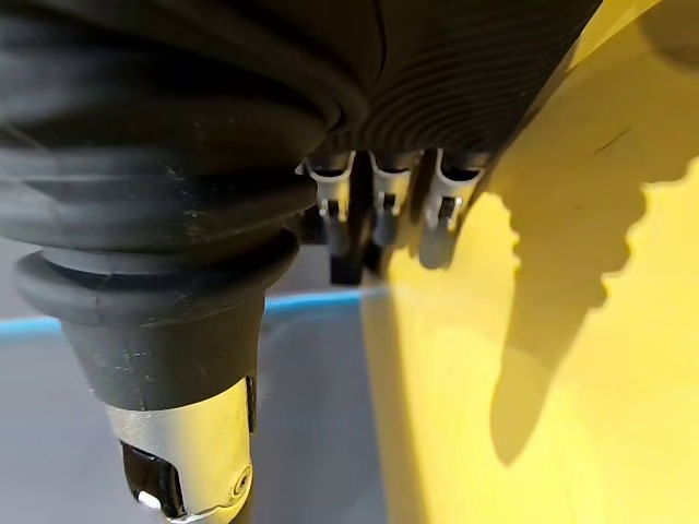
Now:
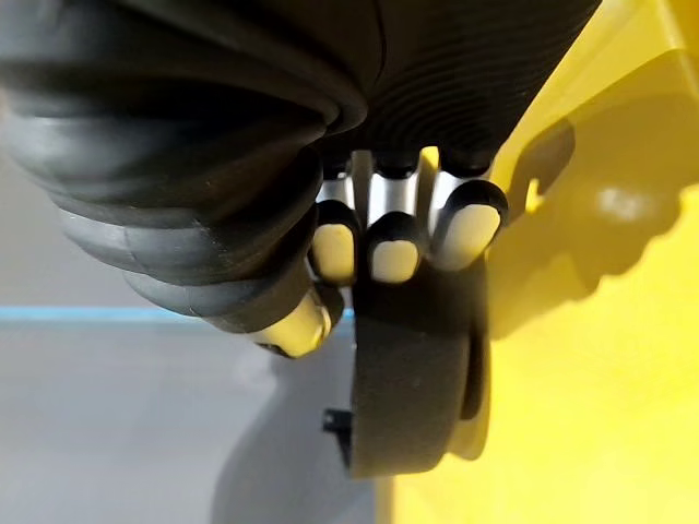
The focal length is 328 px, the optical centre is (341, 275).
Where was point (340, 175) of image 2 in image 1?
on the gripper
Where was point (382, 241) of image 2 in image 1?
moved
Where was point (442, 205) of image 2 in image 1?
moved
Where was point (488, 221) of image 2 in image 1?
moved
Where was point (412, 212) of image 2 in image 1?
moved
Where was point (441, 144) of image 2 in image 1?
on the gripper
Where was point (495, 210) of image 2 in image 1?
moved
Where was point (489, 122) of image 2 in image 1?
on the gripper
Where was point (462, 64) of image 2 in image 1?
on the gripper
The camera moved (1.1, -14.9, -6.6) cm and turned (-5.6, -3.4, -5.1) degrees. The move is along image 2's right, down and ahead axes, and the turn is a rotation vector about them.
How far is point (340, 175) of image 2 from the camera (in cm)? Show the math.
Match in image 1: it moves with the camera, so can't triangulate
Depth by eye ≈ 10.6 cm
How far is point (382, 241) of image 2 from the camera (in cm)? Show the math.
Match in image 1: it moved, so can't triangulate
Depth by eye ≈ 10.6 cm
